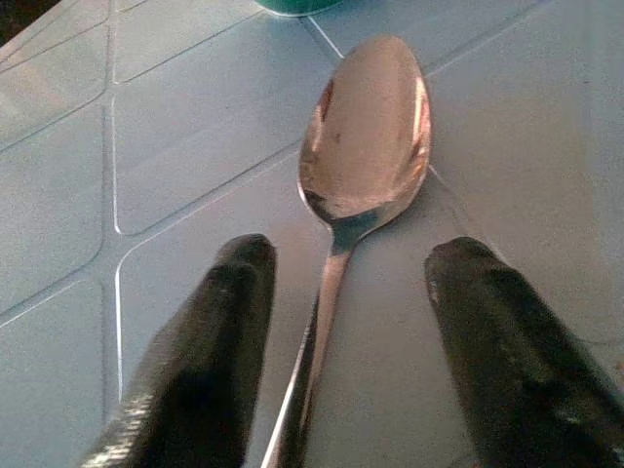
How much distance lies between the spot at [29, 320] and the steel spoon seen at [366, 127], point to point, in mm? roughly 123 millimeters
Work out how far the steel spoon seen at [366, 127] is from the camera's viewpoint. In mm, please. roughly 128 millimeters
Where along the depth axis is the spot at [23, 453], counting from the camera, in mm? roughly 101 millimeters
Please estimate how far the spot at [380, 125] lies from the spot at [525, 214]. In mm, please. roughly 51 millimeters
From where the camera is, is the spot at [275, 60] the more distant one compared to the spot at [195, 301]? Answer yes or no. yes
how about the spot at [380, 125], is it farther than 70 millimeters from the camera
Answer yes or no. yes
If you measured straight from the spot at [275, 60] to the spot at [23, 453] with a ruler, what would you get, in mm? roughly 154 millimeters
